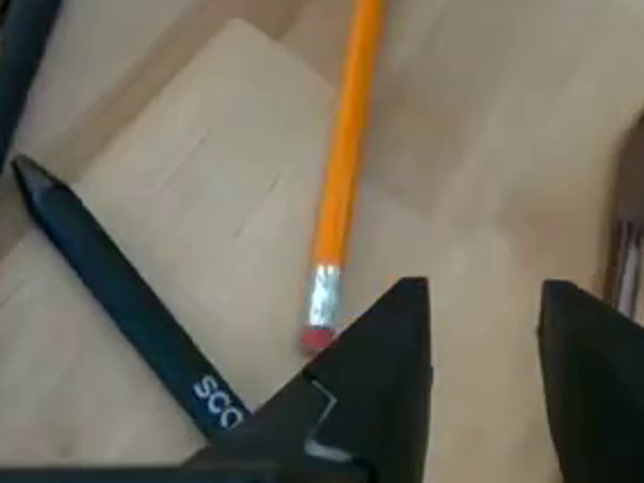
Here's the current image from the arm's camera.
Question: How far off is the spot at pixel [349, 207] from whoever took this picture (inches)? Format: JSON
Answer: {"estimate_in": 7.5}

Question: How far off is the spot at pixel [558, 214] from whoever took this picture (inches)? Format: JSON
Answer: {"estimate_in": 8.2}

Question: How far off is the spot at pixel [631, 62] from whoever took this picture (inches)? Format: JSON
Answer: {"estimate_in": 9.3}

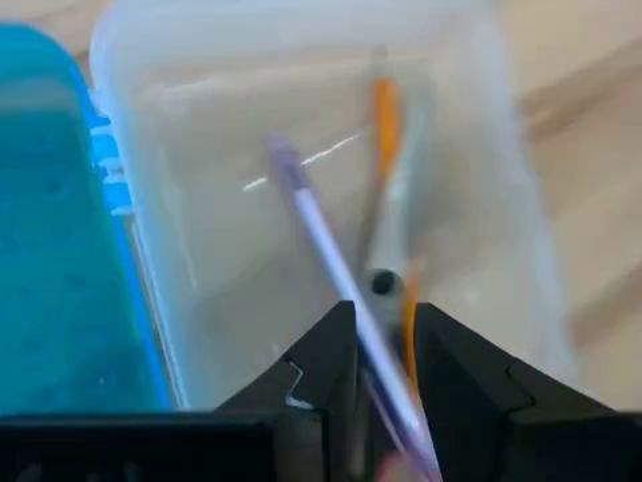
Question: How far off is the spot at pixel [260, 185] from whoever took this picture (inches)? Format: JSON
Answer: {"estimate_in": 7.0}

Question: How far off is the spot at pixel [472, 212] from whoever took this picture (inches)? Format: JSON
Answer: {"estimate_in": 7.8}

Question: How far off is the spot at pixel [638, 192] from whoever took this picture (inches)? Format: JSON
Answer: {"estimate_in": 8.7}

